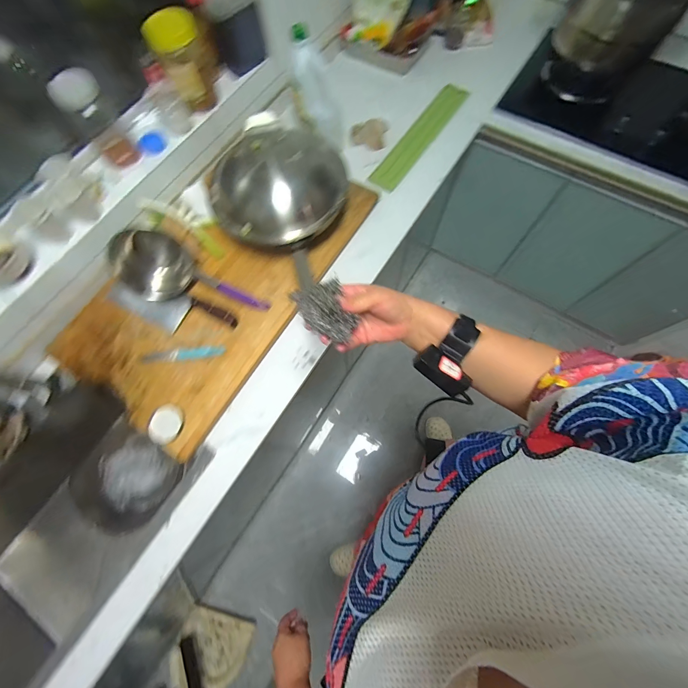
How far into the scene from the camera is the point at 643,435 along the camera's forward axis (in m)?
0.20

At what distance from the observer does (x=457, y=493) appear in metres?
0.25

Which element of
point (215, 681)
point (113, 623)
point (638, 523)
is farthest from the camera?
point (215, 681)

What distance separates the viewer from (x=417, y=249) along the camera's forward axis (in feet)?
4.97

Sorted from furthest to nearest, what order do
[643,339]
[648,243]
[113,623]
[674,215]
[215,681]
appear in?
[643,339]
[215,681]
[648,243]
[674,215]
[113,623]

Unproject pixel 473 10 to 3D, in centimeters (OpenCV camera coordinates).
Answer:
(41.5, -106.8, 102.4)

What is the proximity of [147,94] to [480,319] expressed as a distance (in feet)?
4.88

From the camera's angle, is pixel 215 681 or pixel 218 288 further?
pixel 215 681

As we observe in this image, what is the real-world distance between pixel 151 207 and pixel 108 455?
24.07 inches

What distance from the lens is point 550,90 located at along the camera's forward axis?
99.2 cm

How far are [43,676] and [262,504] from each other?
0.78 meters

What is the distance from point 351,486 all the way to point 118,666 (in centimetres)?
98.0

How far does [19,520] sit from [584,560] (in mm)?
1170

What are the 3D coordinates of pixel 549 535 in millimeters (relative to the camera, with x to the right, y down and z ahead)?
(121, 113, 189)

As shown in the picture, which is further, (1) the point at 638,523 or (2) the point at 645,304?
(2) the point at 645,304

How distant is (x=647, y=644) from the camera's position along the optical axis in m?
0.14

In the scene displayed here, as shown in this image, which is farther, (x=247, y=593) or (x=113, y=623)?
(x=247, y=593)

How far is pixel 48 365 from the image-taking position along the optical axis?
733mm

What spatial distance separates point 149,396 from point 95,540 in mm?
435

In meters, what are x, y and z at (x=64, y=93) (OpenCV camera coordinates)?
(-0.538, -0.483, 0.616)

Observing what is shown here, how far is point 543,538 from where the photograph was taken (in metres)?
0.19

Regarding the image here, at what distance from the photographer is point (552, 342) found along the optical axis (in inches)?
57.75

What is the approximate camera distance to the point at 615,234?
1.06 meters
